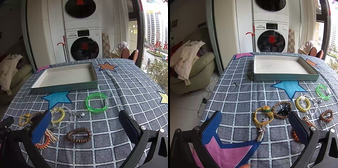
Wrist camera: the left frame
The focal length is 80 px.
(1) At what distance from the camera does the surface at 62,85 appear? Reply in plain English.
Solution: The surface at 62,85 lies at roughly 28.5 cm from the camera.
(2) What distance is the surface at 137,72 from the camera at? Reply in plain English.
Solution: The surface at 137,72 has a depth from the camera of 39.1 cm.
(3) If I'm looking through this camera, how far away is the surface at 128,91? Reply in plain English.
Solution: The surface at 128,91 has a depth from the camera of 27.2 cm.
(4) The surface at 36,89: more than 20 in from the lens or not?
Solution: No.
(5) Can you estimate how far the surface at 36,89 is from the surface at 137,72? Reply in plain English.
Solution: The distance of the surface at 137,72 from the surface at 36,89 is about 53.4 cm.
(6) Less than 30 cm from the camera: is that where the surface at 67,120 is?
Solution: Yes.
